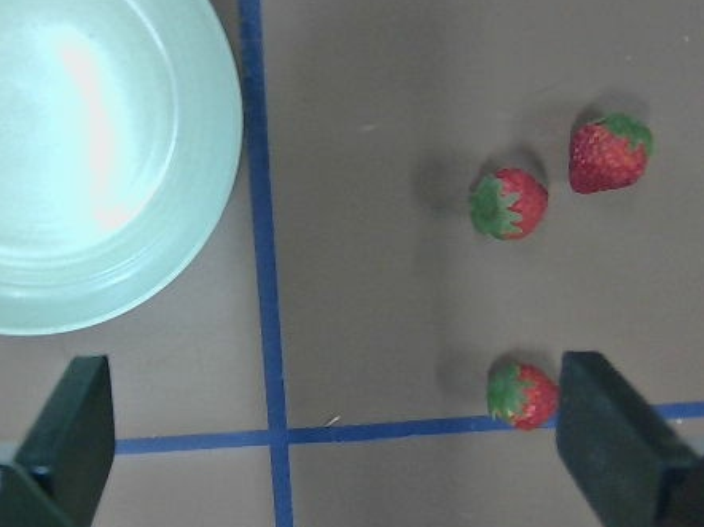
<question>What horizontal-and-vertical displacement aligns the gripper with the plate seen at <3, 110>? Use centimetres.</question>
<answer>Left by 13.6 cm; up by 3.9 cm</answer>
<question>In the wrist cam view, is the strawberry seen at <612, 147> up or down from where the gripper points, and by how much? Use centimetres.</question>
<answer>Up by 2.5 cm</answer>
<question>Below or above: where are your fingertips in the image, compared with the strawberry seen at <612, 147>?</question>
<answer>Below</answer>
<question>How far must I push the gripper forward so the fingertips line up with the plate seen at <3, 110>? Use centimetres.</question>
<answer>Around 17.4 cm</answer>
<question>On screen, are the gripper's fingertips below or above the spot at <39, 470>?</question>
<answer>Above</answer>
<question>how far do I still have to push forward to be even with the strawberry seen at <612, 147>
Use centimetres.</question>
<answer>Around 16.1 cm</answer>
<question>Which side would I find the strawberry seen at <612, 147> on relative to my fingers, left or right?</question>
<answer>Right</answer>
